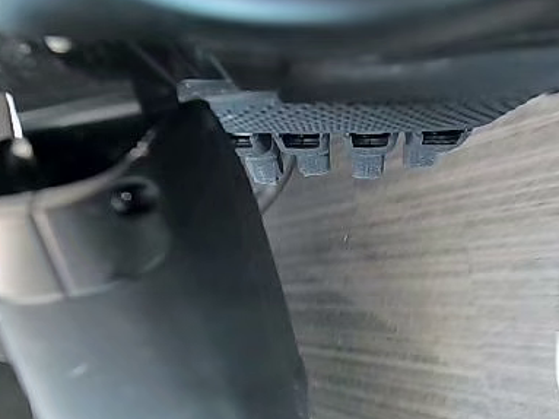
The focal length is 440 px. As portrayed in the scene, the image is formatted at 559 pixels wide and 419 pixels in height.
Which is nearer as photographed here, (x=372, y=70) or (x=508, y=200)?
(x=372, y=70)

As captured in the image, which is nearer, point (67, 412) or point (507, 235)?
point (67, 412)

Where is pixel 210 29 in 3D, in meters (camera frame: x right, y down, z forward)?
(-0.007, -0.019, 0.050)

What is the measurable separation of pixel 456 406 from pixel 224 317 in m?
0.851

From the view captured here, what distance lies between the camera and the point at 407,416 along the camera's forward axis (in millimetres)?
850

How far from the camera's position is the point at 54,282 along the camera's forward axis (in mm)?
50

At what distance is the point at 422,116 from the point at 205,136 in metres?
0.040

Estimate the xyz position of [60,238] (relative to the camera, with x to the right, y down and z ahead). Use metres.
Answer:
(-0.022, 0.003, 0.049)

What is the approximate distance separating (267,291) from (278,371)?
1.2 centimetres

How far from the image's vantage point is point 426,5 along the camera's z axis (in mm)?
45

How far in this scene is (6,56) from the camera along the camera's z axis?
56mm

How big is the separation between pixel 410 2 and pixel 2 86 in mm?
48

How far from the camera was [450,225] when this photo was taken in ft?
2.485

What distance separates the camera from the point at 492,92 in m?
0.060

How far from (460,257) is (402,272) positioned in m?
0.136

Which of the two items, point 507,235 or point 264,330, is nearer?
point 264,330

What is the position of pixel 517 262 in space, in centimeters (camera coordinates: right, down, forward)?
(37.9, 8.2, 65.7)

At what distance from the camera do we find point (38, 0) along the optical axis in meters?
0.050

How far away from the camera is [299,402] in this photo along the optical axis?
71mm

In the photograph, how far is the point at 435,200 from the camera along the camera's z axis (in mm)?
780

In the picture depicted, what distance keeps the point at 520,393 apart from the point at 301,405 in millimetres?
752
